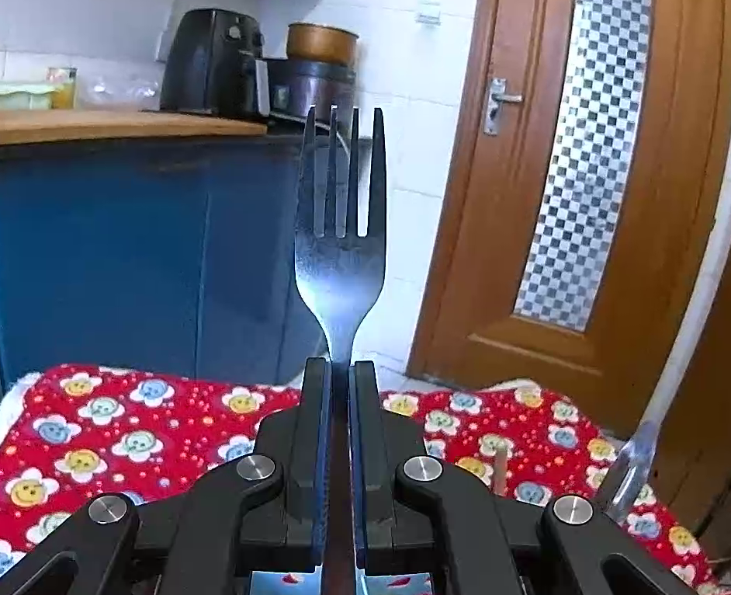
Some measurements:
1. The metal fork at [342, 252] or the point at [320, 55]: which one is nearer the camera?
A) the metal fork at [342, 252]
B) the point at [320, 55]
A
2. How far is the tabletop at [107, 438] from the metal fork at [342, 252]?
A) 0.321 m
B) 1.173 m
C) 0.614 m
A
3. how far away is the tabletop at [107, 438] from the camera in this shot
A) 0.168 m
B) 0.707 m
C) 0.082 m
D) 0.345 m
D
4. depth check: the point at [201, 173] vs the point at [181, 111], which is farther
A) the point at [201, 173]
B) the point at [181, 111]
B
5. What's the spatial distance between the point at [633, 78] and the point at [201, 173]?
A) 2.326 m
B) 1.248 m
B
